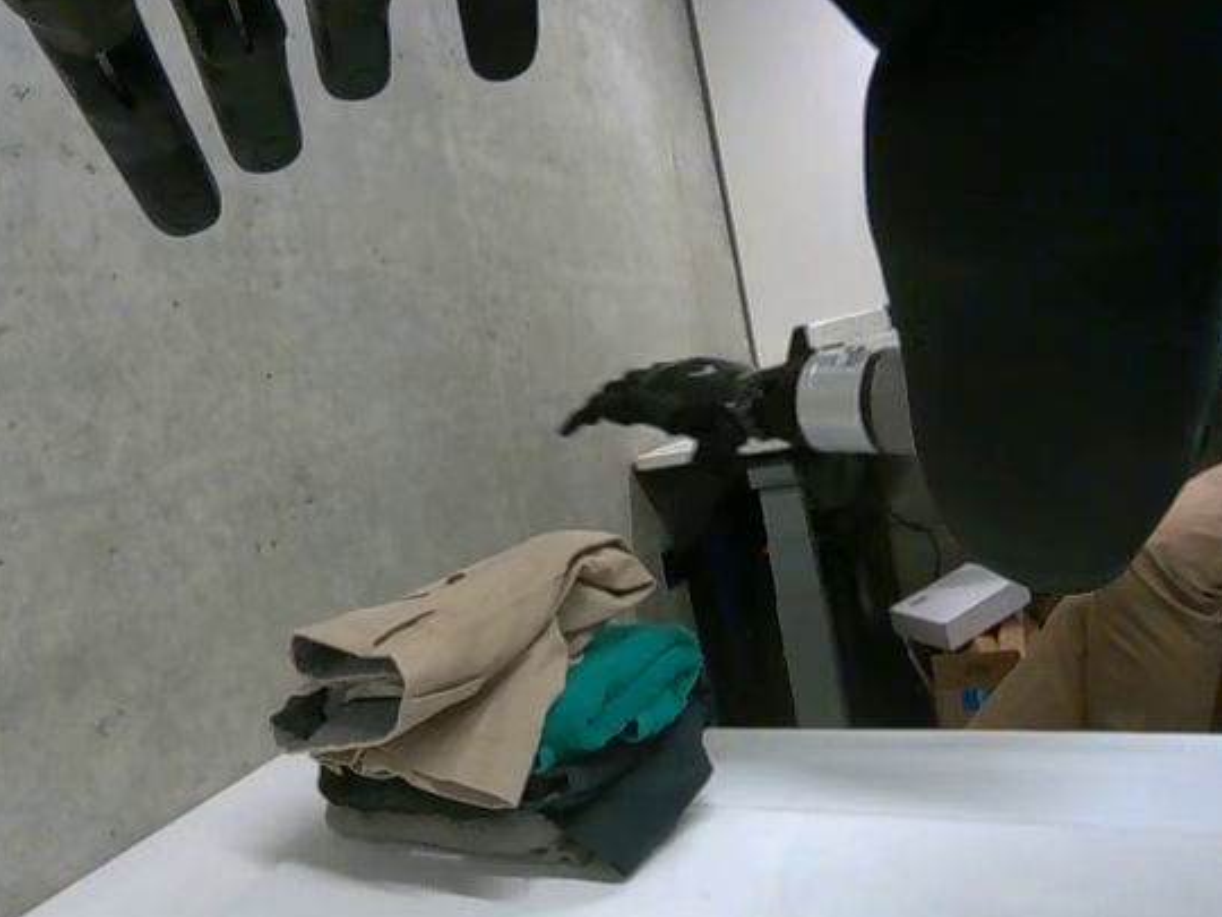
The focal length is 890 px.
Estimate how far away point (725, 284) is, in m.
2.594
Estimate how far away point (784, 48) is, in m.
2.494
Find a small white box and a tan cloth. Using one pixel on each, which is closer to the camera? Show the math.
Small white box: at (969, 601), depth ≈ 172.3 cm
Tan cloth: at (431, 687), depth ≈ 52.6 cm
Compare the depths: 52.6 < 172.3
Closer to the camera: tan cloth
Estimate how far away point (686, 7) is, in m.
2.617
